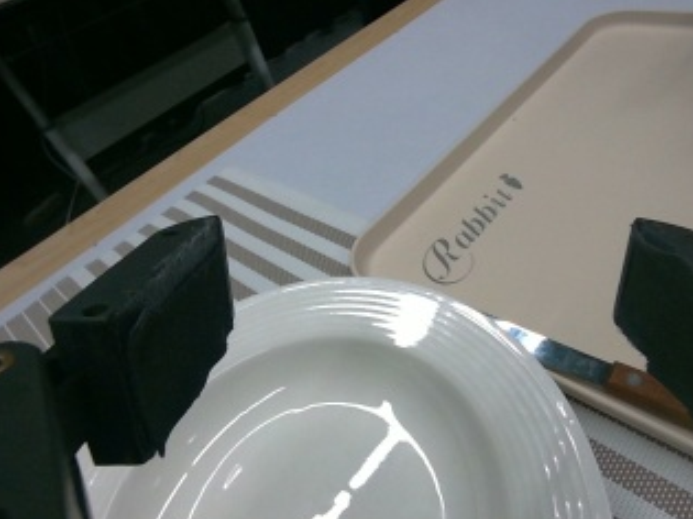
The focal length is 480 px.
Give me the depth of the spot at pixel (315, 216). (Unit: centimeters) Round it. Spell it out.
Thirty-four centimetres
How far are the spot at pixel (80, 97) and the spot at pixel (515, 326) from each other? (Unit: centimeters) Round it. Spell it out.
One hundred seventy-one centimetres
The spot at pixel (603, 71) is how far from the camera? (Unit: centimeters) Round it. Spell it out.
Thirty-seven centimetres
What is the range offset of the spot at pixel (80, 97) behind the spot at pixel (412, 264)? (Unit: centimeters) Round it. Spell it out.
One hundred twenty-nine centimetres
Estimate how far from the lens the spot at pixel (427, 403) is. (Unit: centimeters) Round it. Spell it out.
Twenty centimetres
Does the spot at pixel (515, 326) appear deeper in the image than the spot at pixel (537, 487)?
Yes
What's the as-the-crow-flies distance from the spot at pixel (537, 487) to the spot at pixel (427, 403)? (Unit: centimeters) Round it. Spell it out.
Six centimetres
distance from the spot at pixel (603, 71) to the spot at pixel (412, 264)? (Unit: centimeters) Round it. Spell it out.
Twenty-five centimetres
